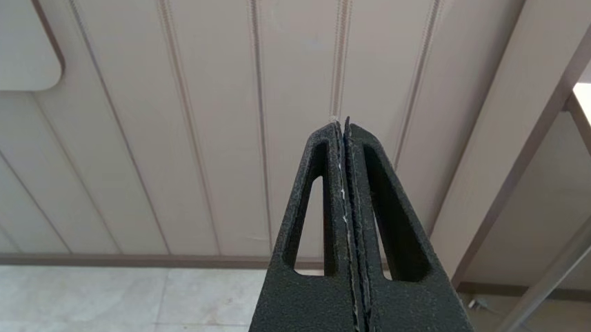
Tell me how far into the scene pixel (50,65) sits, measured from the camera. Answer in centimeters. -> 65.4cm.
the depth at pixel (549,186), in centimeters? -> 78.7cm.
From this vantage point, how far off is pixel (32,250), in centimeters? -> 106.3cm.
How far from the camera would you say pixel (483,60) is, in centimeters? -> 65.5cm.
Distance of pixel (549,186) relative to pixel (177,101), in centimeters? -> 65.2cm.
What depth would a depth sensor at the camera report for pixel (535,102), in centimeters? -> 50.0cm.
